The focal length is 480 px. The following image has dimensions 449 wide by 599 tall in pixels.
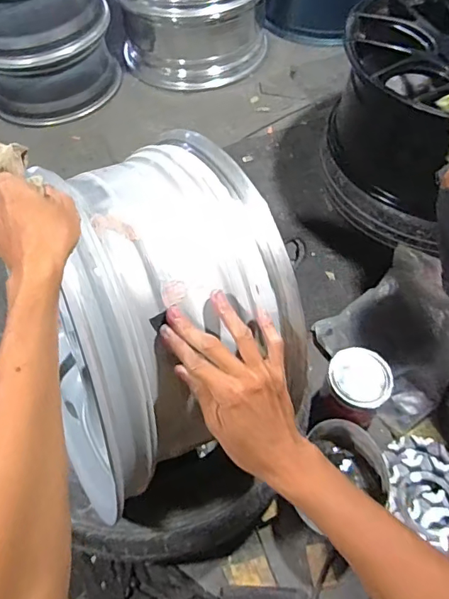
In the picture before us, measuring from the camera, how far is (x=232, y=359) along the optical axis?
0.465 m

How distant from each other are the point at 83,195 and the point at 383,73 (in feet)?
1.997

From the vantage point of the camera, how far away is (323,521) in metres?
0.436

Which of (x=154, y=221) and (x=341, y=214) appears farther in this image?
(x=341, y=214)

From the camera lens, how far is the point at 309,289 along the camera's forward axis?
107.4cm

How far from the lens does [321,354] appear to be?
973mm

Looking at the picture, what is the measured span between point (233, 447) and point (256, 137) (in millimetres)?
1014

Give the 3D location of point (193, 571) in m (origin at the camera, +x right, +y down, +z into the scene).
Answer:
(-0.050, 0.416, 0.779)

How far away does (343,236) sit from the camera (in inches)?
44.41

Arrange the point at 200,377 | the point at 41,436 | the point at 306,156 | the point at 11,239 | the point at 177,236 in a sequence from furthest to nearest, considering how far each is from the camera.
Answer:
the point at 306,156 > the point at 177,236 > the point at 200,377 > the point at 11,239 > the point at 41,436

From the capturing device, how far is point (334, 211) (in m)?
1.150

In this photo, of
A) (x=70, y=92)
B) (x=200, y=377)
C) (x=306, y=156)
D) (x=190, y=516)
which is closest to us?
(x=200, y=377)

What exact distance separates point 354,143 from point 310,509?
0.815 m

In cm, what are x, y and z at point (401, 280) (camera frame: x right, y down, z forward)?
(34.1, -4.1, 95.5)

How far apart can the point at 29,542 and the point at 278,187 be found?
1.022m

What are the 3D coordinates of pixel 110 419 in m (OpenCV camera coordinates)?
(-0.105, 0.108, 0.443)

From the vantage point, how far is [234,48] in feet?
4.703

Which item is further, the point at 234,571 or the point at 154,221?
the point at 234,571

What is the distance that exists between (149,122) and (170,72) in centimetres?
21.5

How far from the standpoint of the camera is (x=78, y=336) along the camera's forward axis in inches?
16.36

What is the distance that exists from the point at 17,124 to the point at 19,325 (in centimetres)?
132.3

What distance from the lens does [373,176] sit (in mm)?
1048

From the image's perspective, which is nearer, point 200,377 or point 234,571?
point 200,377
